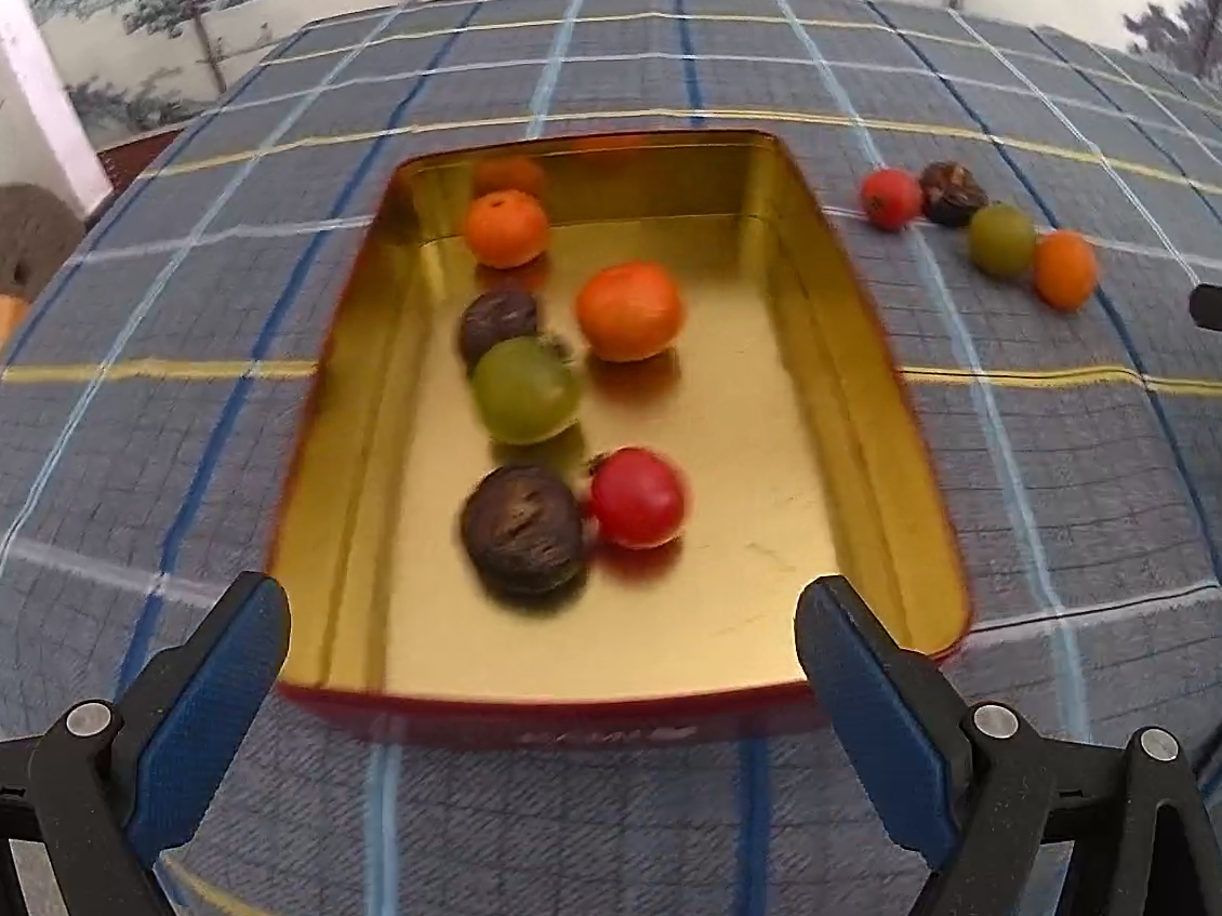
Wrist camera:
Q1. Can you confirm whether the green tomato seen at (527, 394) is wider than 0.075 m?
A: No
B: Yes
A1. A

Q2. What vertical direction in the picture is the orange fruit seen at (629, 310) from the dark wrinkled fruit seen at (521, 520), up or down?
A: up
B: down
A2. A

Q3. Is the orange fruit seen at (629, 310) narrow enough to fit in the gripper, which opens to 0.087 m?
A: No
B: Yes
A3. B

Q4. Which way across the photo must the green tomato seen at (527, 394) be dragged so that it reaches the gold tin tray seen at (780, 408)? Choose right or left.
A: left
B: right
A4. B

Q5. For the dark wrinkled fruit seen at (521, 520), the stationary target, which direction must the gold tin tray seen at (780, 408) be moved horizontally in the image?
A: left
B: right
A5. A

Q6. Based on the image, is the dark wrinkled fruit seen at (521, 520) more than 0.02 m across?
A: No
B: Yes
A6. B

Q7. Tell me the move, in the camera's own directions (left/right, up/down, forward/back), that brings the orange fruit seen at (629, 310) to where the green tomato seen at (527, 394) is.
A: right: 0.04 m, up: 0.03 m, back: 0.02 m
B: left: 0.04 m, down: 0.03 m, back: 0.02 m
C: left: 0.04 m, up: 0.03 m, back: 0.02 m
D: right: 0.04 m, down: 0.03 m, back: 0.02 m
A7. B

